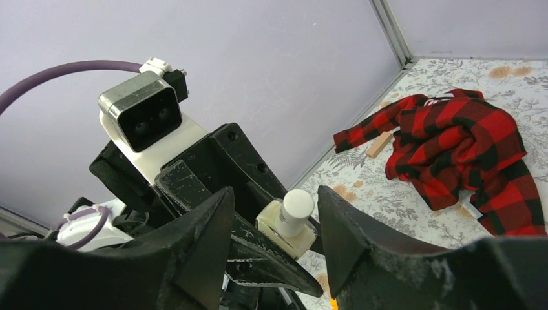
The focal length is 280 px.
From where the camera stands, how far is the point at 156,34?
60.9 centimetres

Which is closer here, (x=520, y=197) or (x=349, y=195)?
(x=520, y=197)

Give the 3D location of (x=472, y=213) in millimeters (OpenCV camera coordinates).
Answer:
(332, 94, 469)

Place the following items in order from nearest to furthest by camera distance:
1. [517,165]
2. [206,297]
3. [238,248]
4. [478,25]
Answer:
[206,297] → [238,248] → [517,165] → [478,25]

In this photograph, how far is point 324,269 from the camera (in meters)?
0.58

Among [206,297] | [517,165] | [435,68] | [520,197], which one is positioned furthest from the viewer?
[435,68]

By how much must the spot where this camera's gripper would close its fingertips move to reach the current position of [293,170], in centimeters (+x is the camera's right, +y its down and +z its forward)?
(5.4, 2.1, 72.9)

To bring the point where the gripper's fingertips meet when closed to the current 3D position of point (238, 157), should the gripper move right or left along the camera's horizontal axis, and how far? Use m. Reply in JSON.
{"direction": "left", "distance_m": 0.026}

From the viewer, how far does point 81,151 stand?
623mm

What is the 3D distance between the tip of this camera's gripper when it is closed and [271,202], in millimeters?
30

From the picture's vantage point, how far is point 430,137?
0.51 meters

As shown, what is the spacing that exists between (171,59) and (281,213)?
604mm

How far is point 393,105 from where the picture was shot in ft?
2.35

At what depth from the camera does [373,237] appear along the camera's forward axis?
79mm

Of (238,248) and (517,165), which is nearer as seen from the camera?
(238,248)

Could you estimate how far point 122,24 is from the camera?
0.58 m

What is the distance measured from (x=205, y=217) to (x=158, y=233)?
0.054 ft

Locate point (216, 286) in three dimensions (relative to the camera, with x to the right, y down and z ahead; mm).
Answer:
(-22, 48, 104)

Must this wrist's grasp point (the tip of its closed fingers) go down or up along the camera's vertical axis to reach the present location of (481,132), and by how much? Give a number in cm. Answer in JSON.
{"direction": "up", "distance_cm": 5.5}

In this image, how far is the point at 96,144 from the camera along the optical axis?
2.066 ft

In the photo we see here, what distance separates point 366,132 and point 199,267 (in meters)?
0.72

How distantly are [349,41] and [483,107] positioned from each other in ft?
1.59

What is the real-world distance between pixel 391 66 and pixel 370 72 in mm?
85

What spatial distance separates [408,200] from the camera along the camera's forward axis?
1.833 ft

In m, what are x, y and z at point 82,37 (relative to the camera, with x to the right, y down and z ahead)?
(-0.392, -0.243, 0.557)

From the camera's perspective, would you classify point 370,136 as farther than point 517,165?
Yes

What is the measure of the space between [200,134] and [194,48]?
1.692 feet
